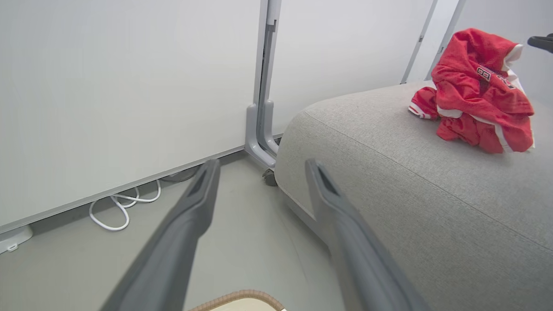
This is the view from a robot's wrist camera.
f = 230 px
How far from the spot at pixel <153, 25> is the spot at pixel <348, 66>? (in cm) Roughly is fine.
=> 82 cm.
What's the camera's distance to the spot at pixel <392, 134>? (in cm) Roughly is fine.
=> 43 cm.
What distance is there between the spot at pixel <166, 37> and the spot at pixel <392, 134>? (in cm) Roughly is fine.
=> 54 cm.
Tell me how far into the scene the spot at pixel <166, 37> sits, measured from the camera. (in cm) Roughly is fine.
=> 51 cm.
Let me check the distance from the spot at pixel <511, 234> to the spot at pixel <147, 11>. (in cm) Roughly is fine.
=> 73 cm.
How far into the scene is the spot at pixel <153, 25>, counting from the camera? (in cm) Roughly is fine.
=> 48 cm.
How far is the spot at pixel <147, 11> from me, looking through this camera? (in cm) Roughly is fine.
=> 46 cm.
